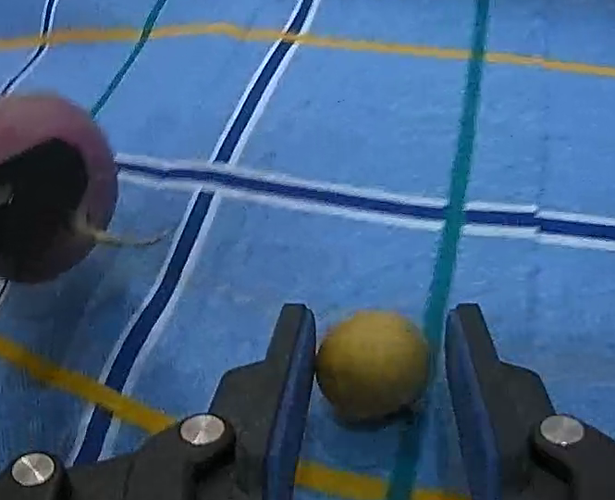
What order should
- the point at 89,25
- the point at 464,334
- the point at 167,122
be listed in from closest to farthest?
the point at 464,334 < the point at 167,122 < the point at 89,25

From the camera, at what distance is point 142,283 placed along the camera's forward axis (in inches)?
6.57

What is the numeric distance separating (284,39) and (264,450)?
18.6 centimetres

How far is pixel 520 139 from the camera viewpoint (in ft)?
0.560

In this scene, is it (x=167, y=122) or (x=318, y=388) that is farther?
(x=167, y=122)

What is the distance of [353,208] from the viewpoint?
168mm

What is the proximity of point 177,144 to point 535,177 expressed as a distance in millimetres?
125

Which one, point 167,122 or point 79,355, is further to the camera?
point 167,122

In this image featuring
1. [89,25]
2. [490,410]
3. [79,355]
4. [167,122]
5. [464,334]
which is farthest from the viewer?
[89,25]

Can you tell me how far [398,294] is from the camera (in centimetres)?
14.8

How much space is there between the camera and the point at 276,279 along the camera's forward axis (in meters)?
0.159

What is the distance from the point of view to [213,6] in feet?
0.819

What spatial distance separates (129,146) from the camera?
0.208m

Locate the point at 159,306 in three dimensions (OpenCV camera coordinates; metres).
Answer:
(-0.043, 0.017, 0.161)

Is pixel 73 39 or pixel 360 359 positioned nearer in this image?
pixel 360 359

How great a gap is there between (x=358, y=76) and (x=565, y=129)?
7.9 centimetres

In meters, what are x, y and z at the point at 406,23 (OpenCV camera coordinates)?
(0.040, -0.093, 0.218)

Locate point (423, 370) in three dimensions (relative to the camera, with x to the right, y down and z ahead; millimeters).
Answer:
(24, 27, 120)

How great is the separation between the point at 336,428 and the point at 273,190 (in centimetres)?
7.9

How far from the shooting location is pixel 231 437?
0.083 meters

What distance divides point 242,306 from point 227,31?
141mm

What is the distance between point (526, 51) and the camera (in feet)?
0.644
